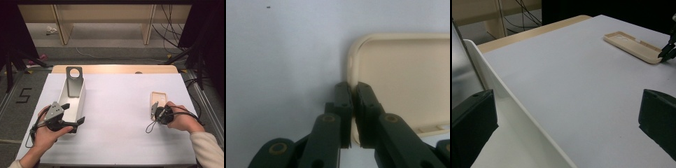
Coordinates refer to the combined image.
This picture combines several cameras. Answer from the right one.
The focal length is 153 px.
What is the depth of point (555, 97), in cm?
28.0
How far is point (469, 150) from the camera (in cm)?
6.7
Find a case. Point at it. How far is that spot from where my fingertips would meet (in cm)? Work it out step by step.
Where the fingertips would meet: at (568, 94), depth ≈ 11.4 cm
Case: at (631, 45), depth ≈ 42.7 cm
Ahead = object depth - fingertip depth = 42.7 - 11.4 = 31.3 cm
Right of the fingertips ≈ 20.5 cm
Down from the fingertips ≈ -11.8 cm
Straight-line distance = √(ahead² + right² + down²) = √(31.3² + 20.5² + (-11.8)²) = 39.2 cm
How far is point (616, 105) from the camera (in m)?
0.271
